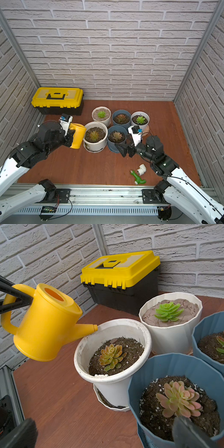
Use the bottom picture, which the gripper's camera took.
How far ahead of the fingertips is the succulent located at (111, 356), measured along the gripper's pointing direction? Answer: Around 21.0 centimeters.
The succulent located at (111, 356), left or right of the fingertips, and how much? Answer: 0.9 centimeters right.
